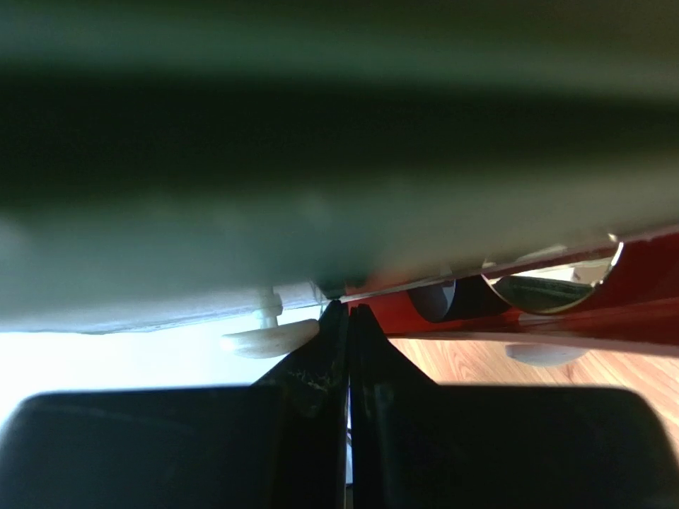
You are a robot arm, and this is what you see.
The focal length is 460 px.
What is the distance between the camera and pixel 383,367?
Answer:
0.087 m
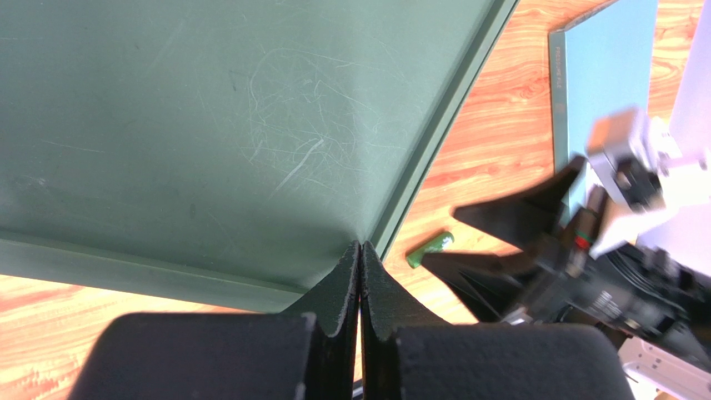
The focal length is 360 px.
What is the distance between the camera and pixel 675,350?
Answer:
0.219 m
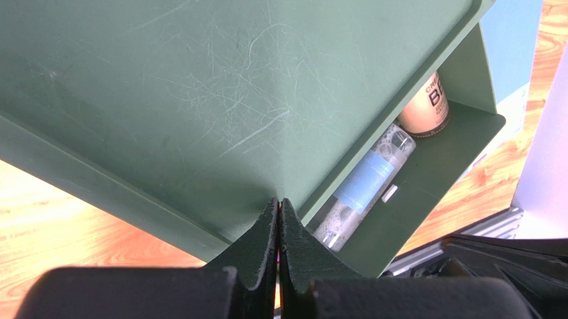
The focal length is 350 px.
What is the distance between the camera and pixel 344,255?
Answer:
0.252 m
